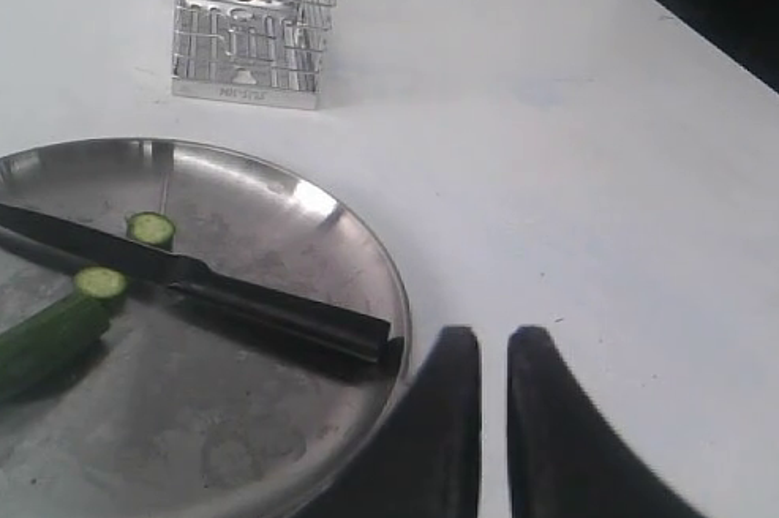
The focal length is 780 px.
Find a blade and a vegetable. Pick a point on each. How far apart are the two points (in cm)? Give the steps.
Blade: at (109, 250), depth: about 40.7 cm
Vegetable: at (52, 337), depth: about 34.9 cm
Gap in the image plane: about 3.3 cm
Depth gap = 40.7 - 34.9 = 5.8 cm
Distance = sqrt(gap in the image plane^2 + depth gap^2) = sqrt(3.3^2 + 5.8^2) = 6.7 cm
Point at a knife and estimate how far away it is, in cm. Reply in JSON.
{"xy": [357, 335], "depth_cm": 39.2}
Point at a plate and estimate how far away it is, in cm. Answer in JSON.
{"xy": [187, 435], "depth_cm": 35.0}
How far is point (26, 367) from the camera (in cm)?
33.8
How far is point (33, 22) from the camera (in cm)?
57.2
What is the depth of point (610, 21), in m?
0.91
